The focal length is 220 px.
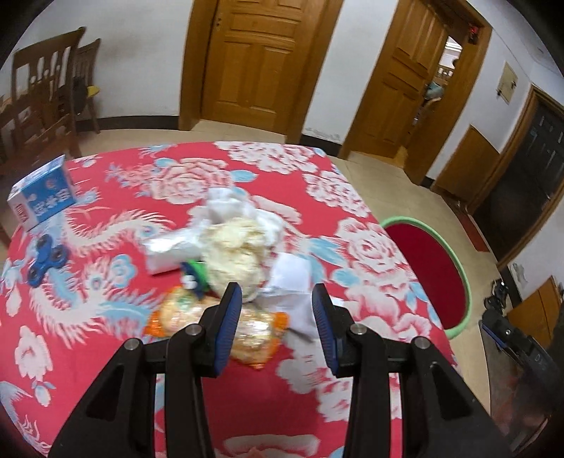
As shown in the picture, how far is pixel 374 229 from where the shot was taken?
0.959 feet

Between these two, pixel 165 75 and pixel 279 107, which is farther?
pixel 279 107

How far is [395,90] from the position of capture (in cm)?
146.3

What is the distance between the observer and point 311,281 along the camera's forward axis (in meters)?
0.211

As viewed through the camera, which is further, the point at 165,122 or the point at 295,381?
the point at 165,122

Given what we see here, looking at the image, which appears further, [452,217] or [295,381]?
[452,217]

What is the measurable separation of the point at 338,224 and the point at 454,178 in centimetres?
240.5

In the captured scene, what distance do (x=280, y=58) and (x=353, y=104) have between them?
0.676 m

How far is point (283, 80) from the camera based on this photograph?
1.408 m

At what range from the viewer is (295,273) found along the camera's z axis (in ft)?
0.633

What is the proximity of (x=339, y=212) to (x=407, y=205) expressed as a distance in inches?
60.73

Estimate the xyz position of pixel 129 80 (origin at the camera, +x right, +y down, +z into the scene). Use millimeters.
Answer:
(-1191, -1212, 1082)

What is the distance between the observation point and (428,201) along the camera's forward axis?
170.0 centimetres

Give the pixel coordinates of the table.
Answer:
(88, 317)

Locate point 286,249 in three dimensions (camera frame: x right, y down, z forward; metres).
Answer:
(0.007, 0.017, 0.232)

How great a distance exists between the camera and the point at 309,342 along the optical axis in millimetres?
170

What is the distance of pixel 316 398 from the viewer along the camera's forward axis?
0.136m

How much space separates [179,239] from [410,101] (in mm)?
2384
